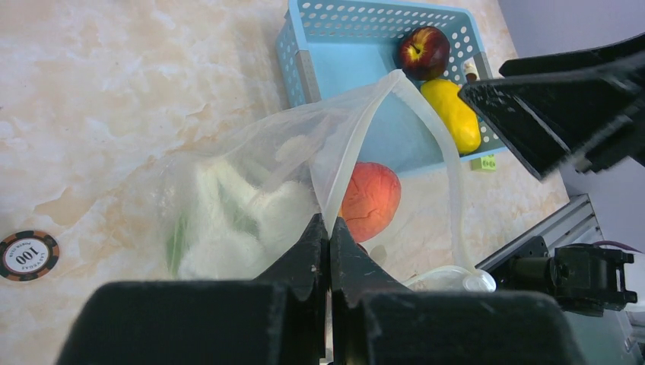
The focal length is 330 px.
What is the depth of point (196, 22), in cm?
36.4
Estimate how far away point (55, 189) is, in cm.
27.9
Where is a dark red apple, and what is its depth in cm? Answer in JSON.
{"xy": [424, 49], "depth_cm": 44.3}
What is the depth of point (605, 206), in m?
0.67
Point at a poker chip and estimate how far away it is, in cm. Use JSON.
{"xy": [30, 251], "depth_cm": 26.3}
